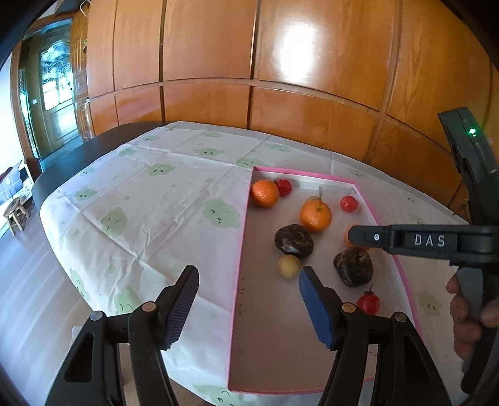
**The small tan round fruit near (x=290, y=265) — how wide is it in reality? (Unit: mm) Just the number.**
22

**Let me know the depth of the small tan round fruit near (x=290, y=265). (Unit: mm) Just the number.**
177

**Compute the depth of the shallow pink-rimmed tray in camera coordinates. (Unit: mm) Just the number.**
129

